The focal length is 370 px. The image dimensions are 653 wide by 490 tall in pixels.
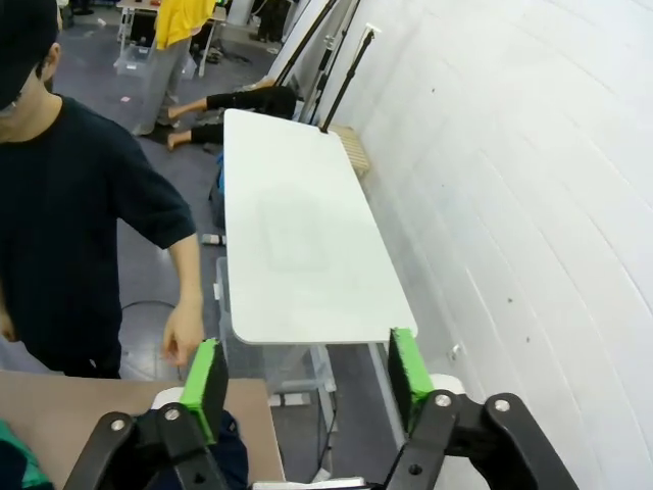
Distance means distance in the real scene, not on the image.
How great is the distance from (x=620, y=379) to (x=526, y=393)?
1.319ft

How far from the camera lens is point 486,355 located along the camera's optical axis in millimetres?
1412

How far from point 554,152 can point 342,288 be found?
925 millimetres

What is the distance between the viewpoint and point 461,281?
159.1cm

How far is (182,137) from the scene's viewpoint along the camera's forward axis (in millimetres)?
2627

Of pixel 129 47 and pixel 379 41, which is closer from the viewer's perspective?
pixel 379 41

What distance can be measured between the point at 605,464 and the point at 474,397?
679mm

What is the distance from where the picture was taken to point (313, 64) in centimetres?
310.8

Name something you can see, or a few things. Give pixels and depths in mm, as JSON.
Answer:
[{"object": "white-painted brick wall", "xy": [510, 153], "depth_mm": 1353}, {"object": "bare white table", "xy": [306, 245], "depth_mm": 1204}]

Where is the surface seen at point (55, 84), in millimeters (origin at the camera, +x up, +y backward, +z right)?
(1640, -2599, -2605)

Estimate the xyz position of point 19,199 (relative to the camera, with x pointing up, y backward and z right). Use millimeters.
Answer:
(99, -495, -549)

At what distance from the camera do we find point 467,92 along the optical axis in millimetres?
1573

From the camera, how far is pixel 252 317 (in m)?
0.955

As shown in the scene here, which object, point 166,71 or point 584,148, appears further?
point 166,71

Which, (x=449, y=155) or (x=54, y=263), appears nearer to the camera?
(x=54, y=263)

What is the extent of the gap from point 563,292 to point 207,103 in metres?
2.711

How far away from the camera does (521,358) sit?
1.242 metres

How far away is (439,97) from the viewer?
5.824 ft
